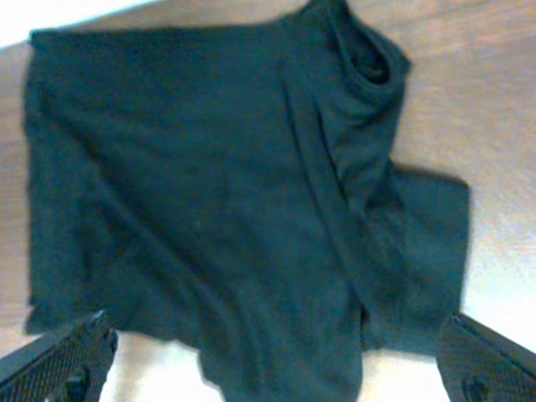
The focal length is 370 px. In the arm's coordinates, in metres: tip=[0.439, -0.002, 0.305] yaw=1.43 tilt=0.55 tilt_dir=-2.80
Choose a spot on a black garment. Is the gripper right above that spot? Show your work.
Black garment: pixel (233, 223)
Where the gripper would land: (355, 245)
Offset right in the image ≈ -0.141 m
Offset up in the image ≈ 0.020 m
Image right, in the arm's axes = (cos(yaw), sin(yaw)) = (cos(1.43), sin(1.43)) = (0.140, 0.990)
Image up, in the arm's axes = (-sin(yaw), cos(yaw)) = (-0.990, 0.140)
Move = offset right * image right + offset up * image up = -0.141 * (0.140, 0.990) + 0.020 * (-0.990, 0.140) = (-0.040, -0.137) m
New position = tip + move = (0.439, -0.002) + (-0.040, -0.137) = (0.399, -0.139) m
Length of the move = sqrt((-0.040)^2 + (-0.137)^2) = 0.143 m
Lined up (within 0.02 m)? 0.143 >= 0.02, so no
